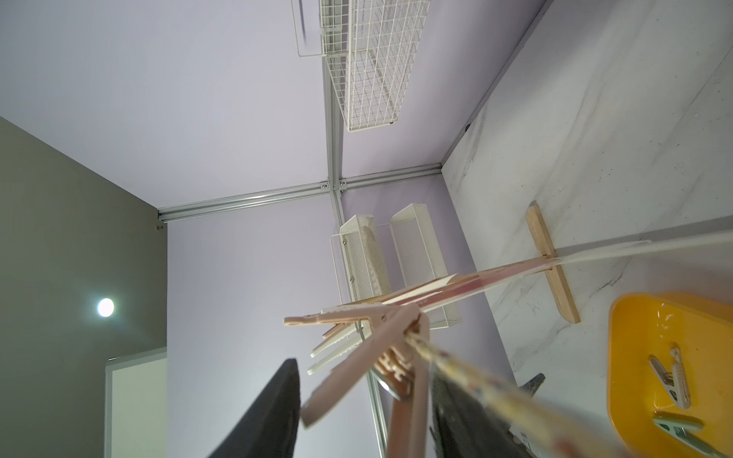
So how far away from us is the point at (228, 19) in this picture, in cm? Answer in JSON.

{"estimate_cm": 37.6}

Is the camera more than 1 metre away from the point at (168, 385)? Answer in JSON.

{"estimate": false}

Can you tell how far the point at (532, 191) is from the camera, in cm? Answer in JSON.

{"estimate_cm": 54.9}

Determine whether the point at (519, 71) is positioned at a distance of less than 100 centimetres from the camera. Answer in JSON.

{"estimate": true}

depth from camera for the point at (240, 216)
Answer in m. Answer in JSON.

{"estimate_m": 0.849}

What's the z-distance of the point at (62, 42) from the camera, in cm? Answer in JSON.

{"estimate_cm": 35.3}

